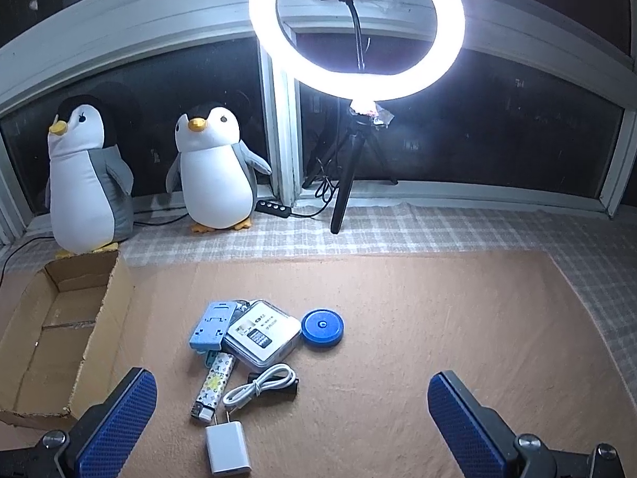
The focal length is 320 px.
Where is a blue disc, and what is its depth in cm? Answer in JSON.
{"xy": [322, 327], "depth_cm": 36.5}
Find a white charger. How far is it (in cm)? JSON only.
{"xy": [226, 445], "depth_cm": 25.9}
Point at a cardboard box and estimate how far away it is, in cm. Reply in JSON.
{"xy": [52, 367], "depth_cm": 33.7}
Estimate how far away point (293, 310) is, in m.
0.40
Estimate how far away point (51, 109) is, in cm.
46.8
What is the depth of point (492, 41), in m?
0.35
